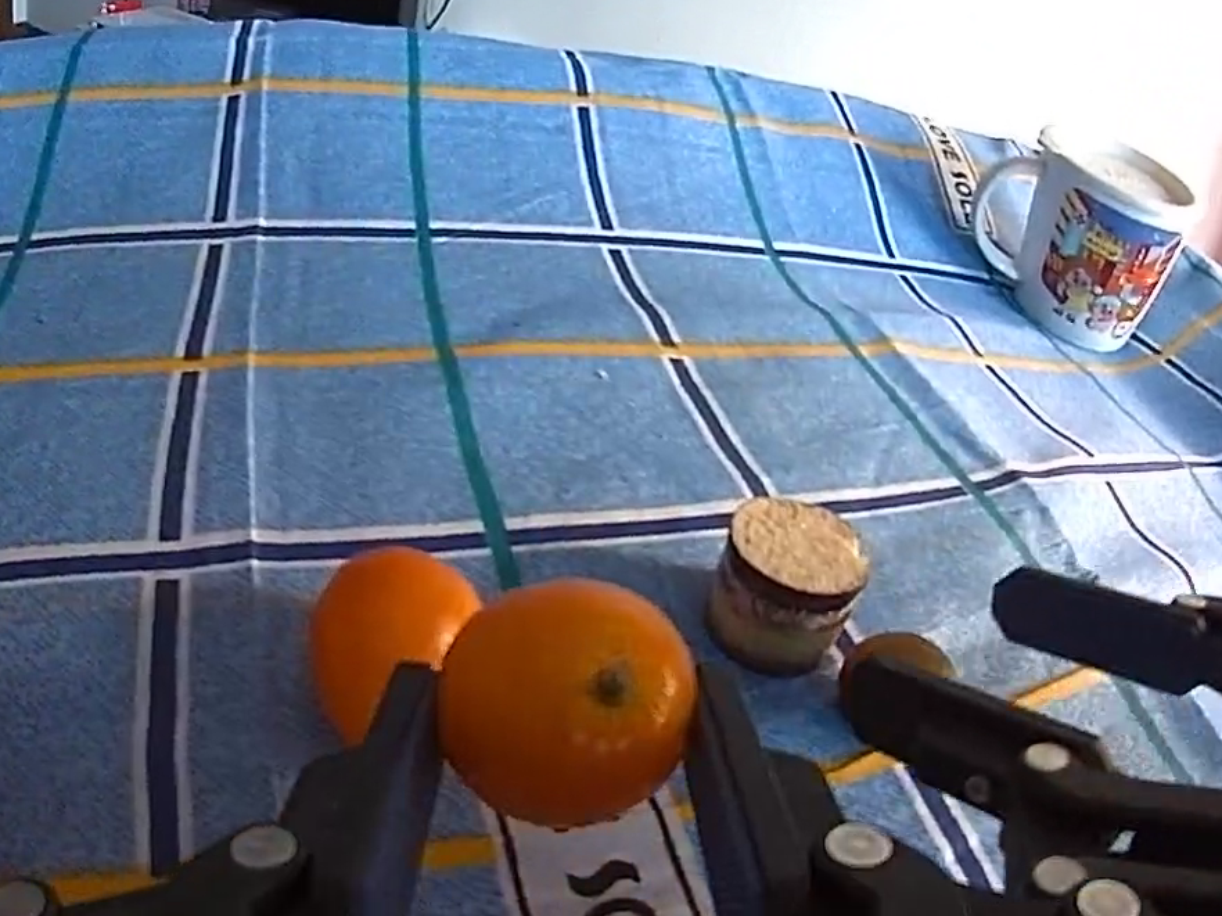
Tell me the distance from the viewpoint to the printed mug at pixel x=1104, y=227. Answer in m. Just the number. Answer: 0.337
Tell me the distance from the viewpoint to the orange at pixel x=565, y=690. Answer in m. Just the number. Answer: 0.098
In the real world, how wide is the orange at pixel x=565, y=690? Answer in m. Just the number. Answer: 0.032
